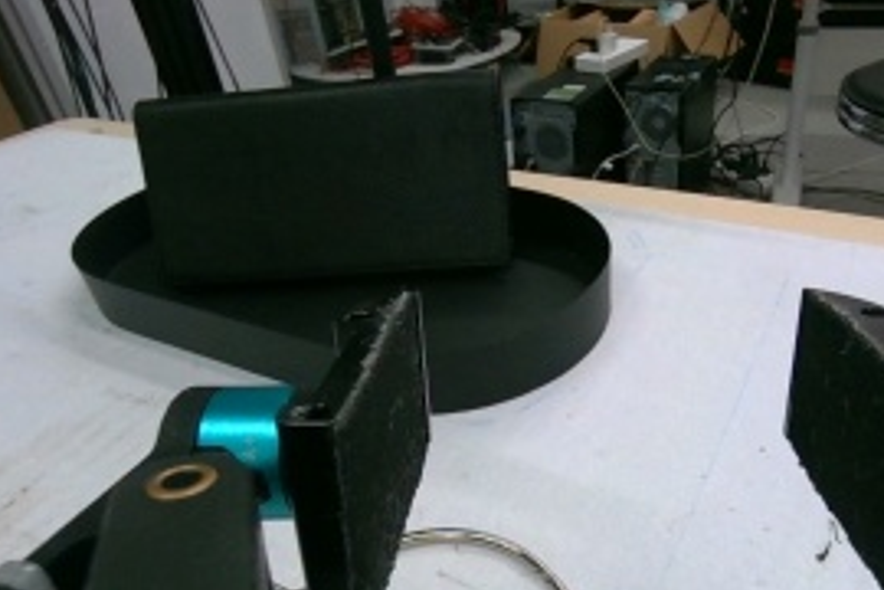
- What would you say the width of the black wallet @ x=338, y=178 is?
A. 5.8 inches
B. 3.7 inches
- B.
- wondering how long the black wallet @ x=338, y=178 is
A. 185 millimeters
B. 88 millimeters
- A.
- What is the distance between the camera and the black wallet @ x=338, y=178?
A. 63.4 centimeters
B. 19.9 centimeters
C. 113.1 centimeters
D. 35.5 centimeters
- D.
